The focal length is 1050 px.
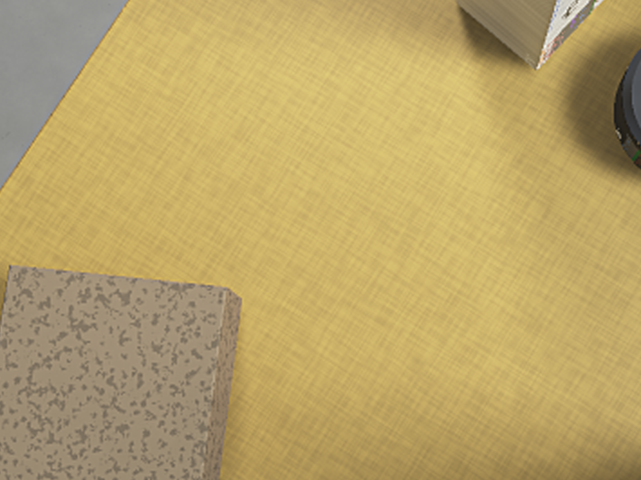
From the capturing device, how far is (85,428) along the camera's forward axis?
533 mm

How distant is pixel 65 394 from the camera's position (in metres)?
0.537

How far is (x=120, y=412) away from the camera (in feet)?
1.748

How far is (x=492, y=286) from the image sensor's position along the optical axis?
1.880 feet

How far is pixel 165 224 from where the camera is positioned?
1.963 ft

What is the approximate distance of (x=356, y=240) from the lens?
58.5 centimetres

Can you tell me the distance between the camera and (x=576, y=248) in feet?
1.877
